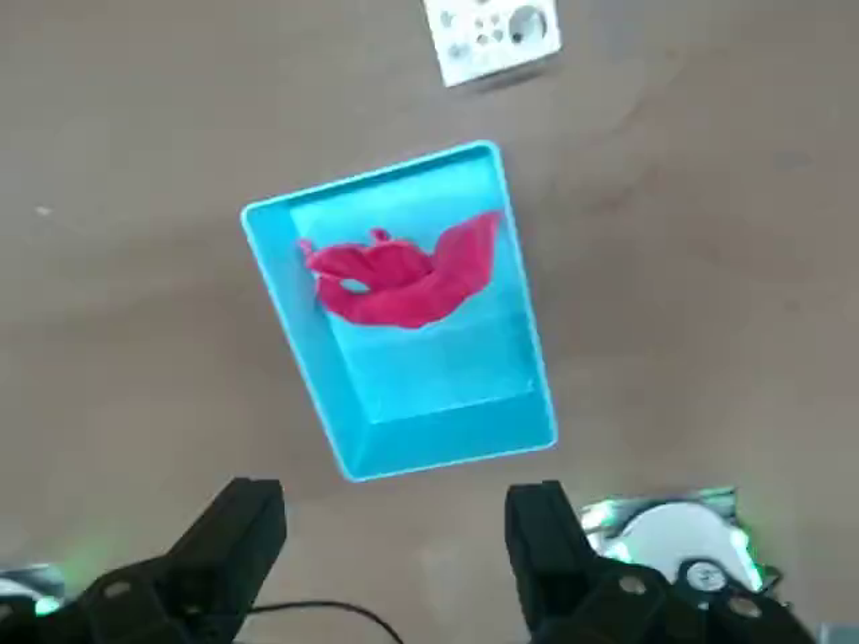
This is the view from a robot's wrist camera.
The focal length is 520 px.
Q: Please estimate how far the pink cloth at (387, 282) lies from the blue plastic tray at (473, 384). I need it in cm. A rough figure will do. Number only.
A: 17
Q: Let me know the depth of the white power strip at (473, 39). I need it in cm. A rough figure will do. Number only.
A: 49
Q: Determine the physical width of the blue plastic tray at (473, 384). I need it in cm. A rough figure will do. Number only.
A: 27
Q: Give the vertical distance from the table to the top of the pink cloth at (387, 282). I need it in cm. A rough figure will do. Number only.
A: 5
